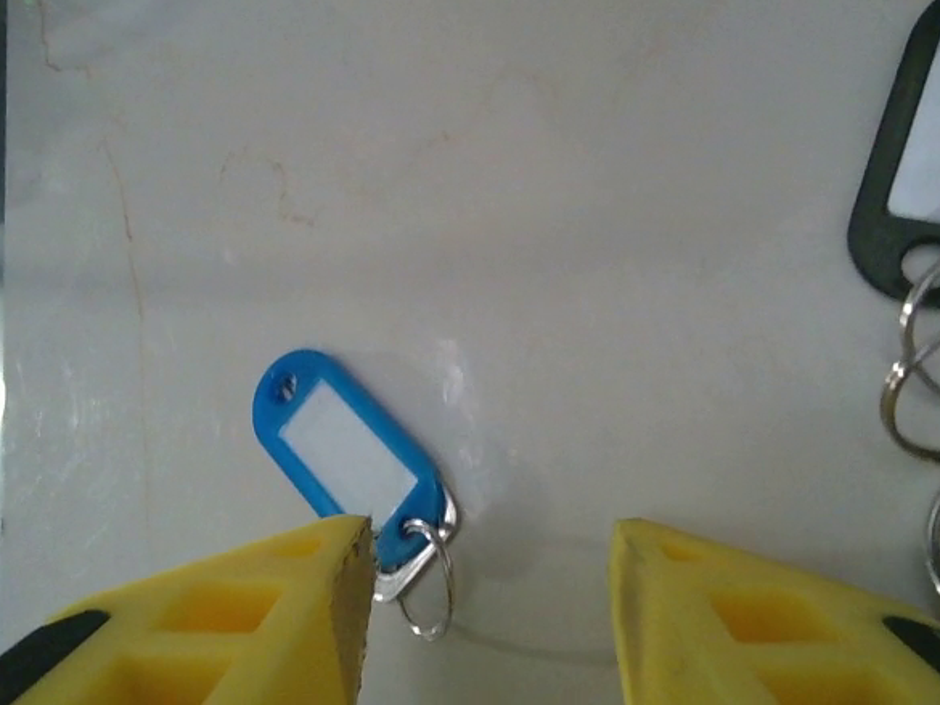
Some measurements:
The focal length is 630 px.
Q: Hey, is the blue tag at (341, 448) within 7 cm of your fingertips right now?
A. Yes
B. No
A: A.
